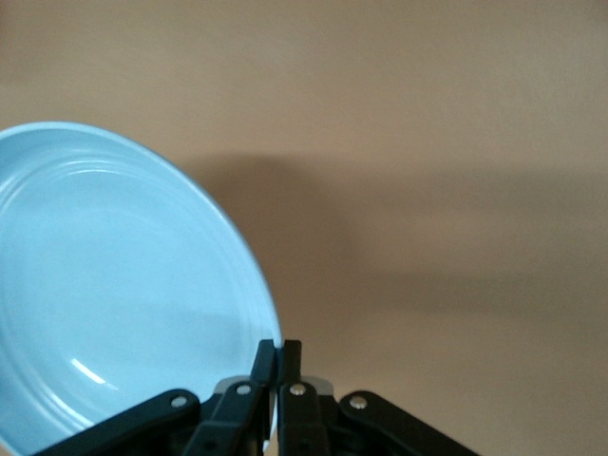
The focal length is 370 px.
Which has the lower depth value, pixel (415, 326) or pixel (430, 84)? Answer: Pixel (430, 84), by the look of it.
Which has the lower depth value, pixel (551, 420) or pixel (284, 47)? Answer: Pixel (284, 47), by the look of it.
the depth at pixel (530, 113)? Answer: The depth is 255 mm.
Does pixel (83, 94) fall at a range of less than 200 mm from the camera? Answer: nope
Quick one: depth of pixel (295, 133)? Answer: Its depth is about 273 mm.
Next, the distance between pixel (430, 84) and pixel (295, 133). Answer: It comes to 101 mm.
